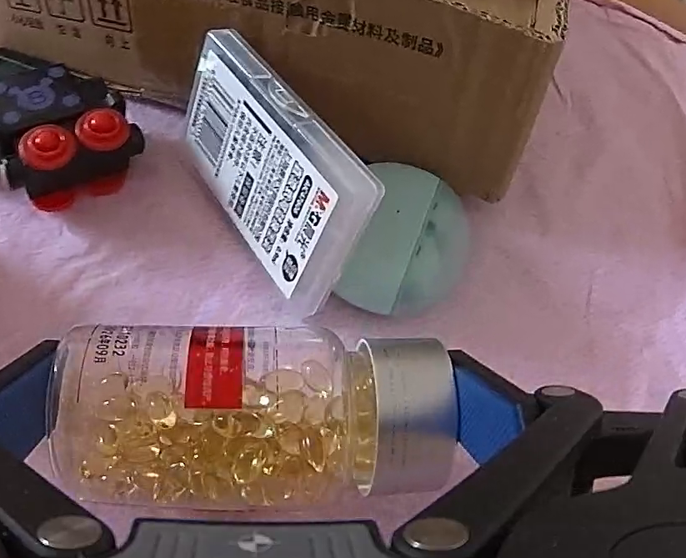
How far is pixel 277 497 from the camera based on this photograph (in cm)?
12.0

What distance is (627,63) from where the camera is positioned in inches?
12.52

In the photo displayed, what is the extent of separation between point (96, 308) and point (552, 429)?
155mm

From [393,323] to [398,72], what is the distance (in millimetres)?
82

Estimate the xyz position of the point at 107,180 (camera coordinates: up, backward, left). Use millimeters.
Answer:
(36, -217, 87)

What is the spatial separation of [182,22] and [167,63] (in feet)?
0.073

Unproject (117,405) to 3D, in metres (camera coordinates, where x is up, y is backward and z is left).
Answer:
(-0.026, -0.115, 0.043)

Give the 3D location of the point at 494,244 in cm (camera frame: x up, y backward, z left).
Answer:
(1.2, -22.9, -5.7)

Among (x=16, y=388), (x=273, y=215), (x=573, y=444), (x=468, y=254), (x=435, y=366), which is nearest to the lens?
(x=573, y=444)

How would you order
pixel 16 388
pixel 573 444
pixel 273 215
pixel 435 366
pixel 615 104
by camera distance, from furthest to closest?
pixel 615 104 > pixel 273 215 > pixel 435 366 > pixel 16 388 > pixel 573 444

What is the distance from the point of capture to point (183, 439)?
116 mm

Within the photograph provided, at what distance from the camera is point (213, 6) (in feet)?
0.652

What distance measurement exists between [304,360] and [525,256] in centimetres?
12.8

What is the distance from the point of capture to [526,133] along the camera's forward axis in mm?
202

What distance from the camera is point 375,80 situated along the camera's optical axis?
0.203 metres

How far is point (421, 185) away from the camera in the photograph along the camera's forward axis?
215 mm

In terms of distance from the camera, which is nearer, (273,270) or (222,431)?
(222,431)

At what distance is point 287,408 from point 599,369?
0.130m

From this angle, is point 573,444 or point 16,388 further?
point 16,388

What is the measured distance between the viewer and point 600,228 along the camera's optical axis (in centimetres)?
24.1

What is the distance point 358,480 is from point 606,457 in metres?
0.054

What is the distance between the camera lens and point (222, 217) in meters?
0.221

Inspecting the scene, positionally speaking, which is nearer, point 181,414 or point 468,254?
point 181,414
